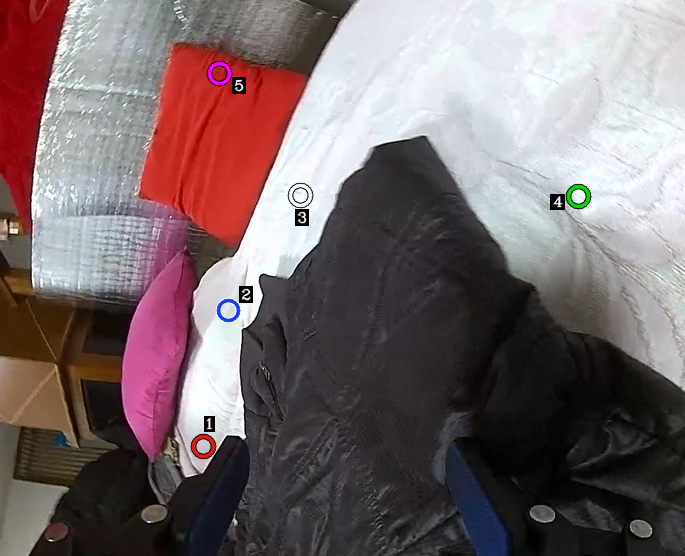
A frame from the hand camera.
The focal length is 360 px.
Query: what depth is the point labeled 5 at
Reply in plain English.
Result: In this image, the depth of the point labeled 5 is roughly 24.9 inches.
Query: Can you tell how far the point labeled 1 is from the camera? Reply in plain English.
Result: The camera sees the point labeled 1 at a depth of 26.9 inches.
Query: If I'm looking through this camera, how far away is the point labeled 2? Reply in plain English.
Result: The estimated depth of the point labeled 2 from the camera is 23.7 inches.
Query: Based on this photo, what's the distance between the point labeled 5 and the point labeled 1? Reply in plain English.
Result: From the point labeled 5 to the point labeled 1 it is 31.1 inches.
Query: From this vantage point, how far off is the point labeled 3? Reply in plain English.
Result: The distance between the lens and the point labeled 3 is 16.7 inches.
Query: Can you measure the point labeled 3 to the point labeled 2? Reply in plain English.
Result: Going straight from the point labeled 3 to the point labeled 2 covers 10.8 inches.
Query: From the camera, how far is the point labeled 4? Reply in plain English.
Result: Relative to the camera, the point labeled 4 sits at a depth of 5.2 inches.
